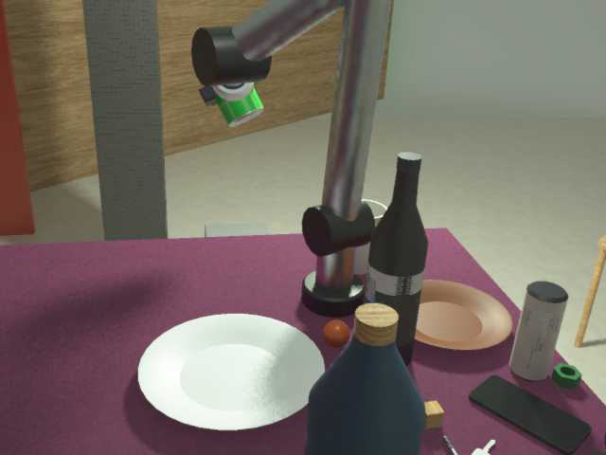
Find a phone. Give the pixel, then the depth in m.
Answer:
(531, 414), 0.814 m

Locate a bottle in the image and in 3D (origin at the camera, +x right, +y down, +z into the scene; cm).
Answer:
(400, 255), at (12.3, 3.6, 81.7)

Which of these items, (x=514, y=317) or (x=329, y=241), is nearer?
(x=329, y=241)

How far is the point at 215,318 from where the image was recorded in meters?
0.956

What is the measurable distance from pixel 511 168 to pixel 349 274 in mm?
3779

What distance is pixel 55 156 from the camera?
3753mm

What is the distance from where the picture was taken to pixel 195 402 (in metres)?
0.811

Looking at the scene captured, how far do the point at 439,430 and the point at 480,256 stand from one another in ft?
8.382

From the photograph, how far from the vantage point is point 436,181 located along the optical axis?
164.58 inches

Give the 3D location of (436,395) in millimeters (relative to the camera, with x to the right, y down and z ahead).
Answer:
(176, 223, 851)

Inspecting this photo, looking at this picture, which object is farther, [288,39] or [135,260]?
[135,260]

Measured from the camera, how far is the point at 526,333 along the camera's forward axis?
86.2 cm

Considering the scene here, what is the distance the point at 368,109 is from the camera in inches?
34.63

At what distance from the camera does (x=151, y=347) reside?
0.882m

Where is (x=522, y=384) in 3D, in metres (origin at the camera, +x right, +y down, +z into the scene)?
(0.301, 0.215, 0.882)

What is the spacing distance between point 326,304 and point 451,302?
21.7 cm

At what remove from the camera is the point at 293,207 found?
3.689 m

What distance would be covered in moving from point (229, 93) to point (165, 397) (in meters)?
0.482

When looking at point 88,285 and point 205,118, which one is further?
point 205,118
